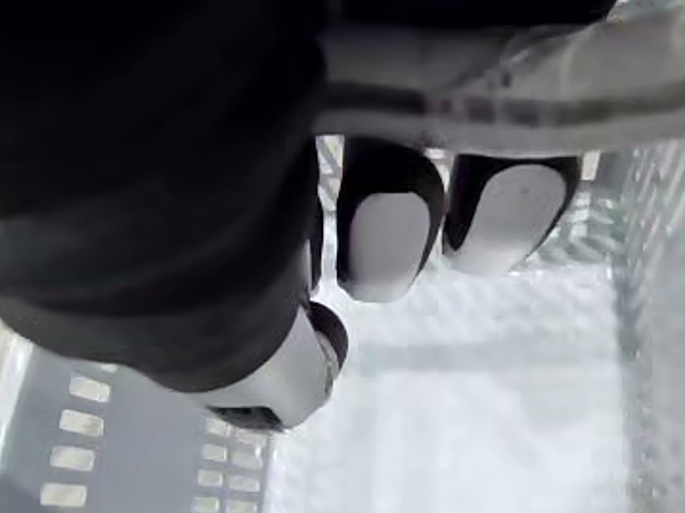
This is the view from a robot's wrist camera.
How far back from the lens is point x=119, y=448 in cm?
22.0 centimetres.
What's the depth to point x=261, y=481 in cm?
31.4 centimetres.
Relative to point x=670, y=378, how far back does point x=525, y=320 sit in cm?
10.4 centimetres.
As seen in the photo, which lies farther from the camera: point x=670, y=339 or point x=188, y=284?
Point x=670, y=339.
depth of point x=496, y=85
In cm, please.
6.5 centimetres.
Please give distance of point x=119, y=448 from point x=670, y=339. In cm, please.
21.5 centimetres.
